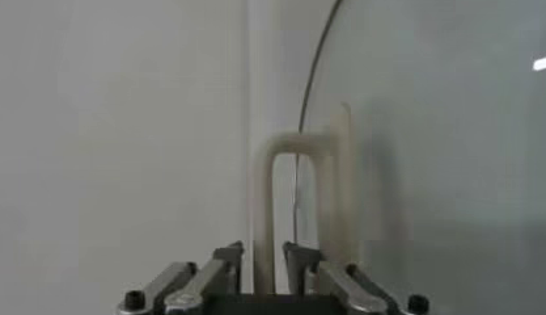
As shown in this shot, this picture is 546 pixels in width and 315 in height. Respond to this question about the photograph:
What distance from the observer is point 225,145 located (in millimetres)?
559

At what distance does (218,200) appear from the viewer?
0.550m

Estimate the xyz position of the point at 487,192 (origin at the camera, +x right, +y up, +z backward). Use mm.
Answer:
(78, -12, -161)

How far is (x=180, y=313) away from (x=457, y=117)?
5.10 inches

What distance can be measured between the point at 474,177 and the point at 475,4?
2.57 inches

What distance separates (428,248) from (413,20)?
10.5cm

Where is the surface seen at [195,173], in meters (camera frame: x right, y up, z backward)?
(-0.099, -0.021, -0.547)

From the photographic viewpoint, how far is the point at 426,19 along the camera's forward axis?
0.637 feet

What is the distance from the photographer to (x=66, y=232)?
0.505 m

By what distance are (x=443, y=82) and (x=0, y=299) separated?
0.527m

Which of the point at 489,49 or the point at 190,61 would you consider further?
the point at 190,61

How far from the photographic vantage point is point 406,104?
21.0cm

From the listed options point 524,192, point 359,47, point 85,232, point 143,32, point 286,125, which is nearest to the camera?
point 524,192

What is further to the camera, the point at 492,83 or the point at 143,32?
the point at 143,32

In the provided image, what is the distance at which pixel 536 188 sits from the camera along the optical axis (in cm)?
14.2

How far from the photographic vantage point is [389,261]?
9.26 inches

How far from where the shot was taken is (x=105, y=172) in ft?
1.710

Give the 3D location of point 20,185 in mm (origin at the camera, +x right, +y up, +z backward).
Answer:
(-303, -34, -497)

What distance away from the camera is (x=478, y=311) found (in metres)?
0.165

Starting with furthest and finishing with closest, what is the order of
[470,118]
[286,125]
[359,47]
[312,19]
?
[286,125] → [312,19] → [359,47] → [470,118]

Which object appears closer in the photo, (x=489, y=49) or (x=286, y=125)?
(x=489, y=49)

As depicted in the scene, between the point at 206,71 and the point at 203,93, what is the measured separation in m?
0.030

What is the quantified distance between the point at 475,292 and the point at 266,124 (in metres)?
0.330
